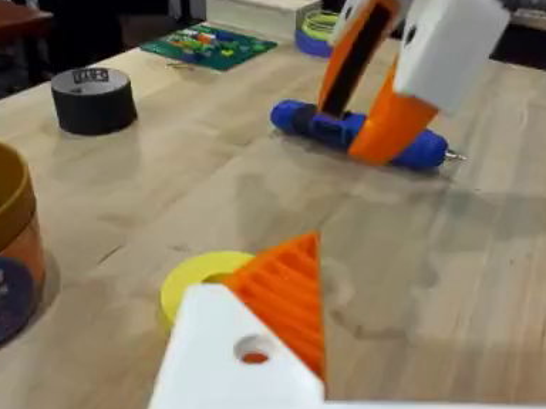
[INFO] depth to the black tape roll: 0.574 metres
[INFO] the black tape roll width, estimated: 0.081 metres
